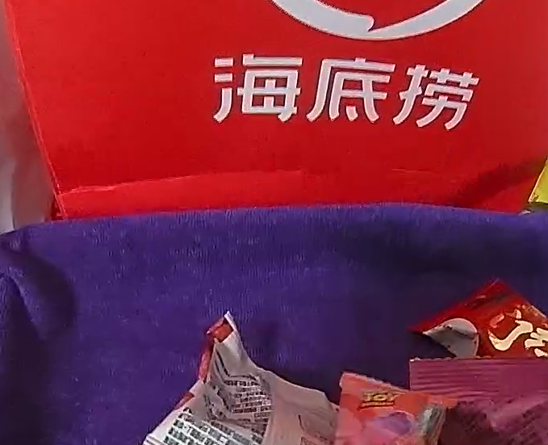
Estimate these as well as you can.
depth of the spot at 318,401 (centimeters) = 16.0
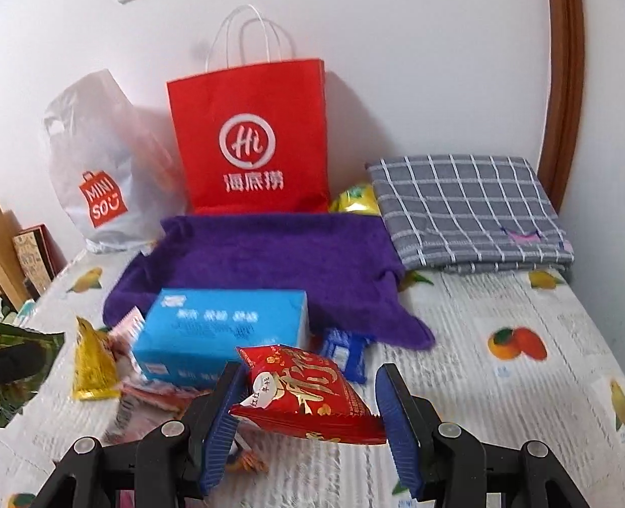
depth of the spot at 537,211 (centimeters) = 45.4
